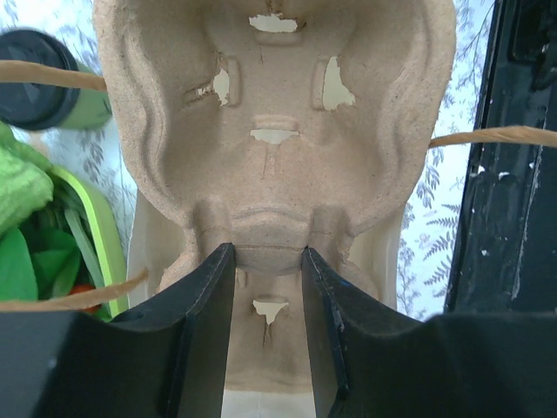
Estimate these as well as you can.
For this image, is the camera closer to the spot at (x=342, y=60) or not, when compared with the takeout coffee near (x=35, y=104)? Yes
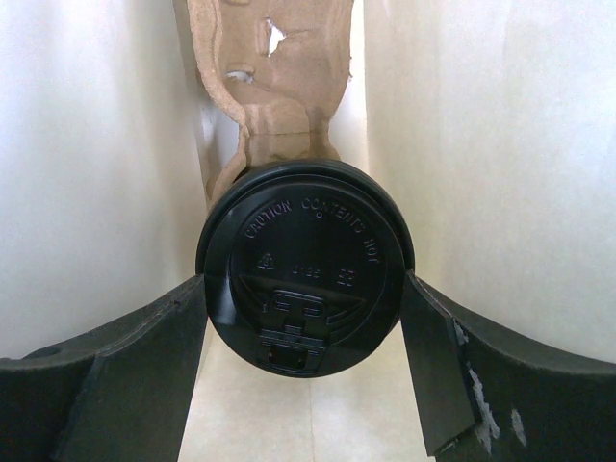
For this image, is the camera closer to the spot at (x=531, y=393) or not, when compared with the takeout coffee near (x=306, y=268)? Yes
